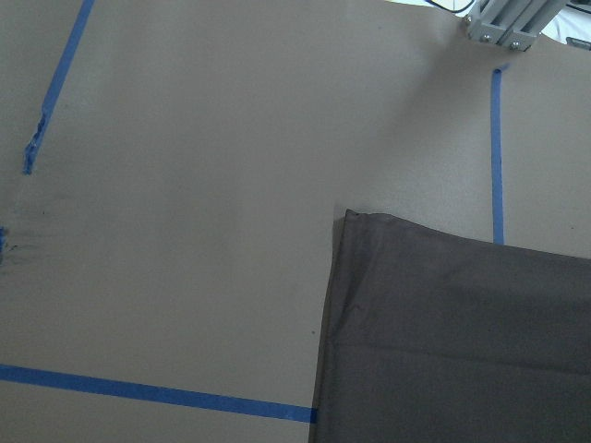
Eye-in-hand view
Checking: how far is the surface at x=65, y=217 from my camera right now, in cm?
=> Roughly 33.2 cm
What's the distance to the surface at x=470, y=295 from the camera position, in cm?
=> Roughly 35.9 cm
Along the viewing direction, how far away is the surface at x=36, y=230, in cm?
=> Roughly 32.6 cm
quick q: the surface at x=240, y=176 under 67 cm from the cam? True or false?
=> True
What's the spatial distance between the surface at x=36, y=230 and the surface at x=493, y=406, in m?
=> Roughly 0.377 m
